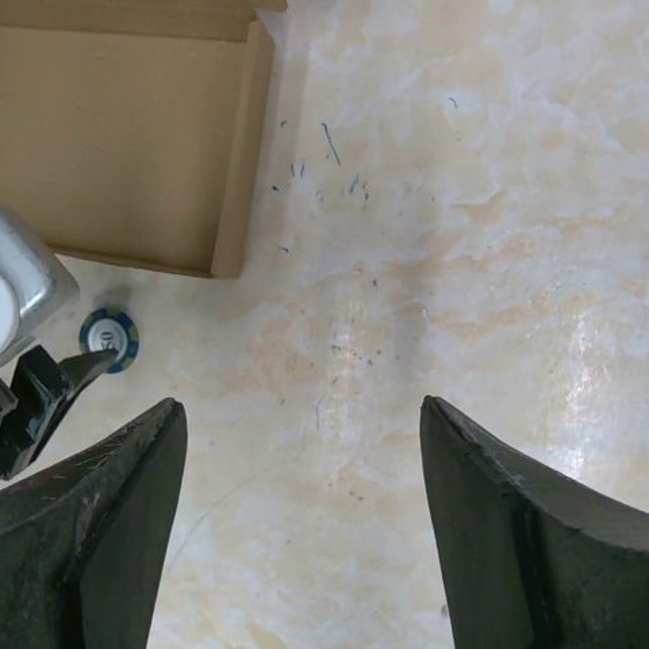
> To reach the blue poker chip, which vertical direction in the picture must the box at pixel (92, 98) travel?
down
> fingertips short of the blue poker chip after moving the gripper 11 cm forward? Answer yes or no.
Yes.
> Is the claw hovering to the left of the blue poker chip? Answer yes or no.
No.
> i'm wondering: would 60 cm forward take the fingertips past the box at pixel (92, 98)? Answer yes or no.
Yes.
